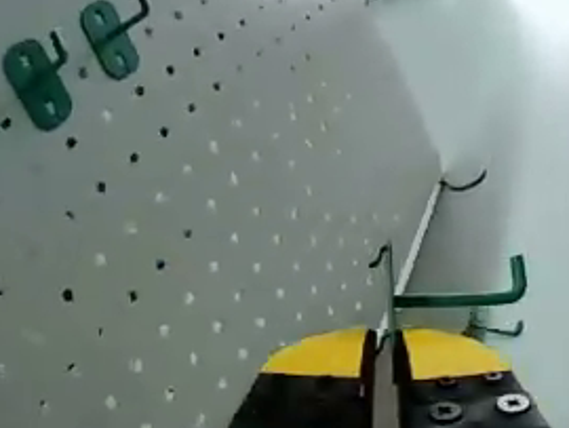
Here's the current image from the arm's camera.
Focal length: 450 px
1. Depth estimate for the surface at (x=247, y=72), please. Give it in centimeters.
29.2 cm
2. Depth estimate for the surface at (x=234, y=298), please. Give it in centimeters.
27.3 cm
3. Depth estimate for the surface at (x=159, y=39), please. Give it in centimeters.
23.9 cm
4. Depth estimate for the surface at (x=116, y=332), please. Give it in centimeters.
21.1 cm
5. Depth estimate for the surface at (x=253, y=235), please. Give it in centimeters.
28.8 cm
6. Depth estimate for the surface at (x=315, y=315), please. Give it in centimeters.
32.5 cm
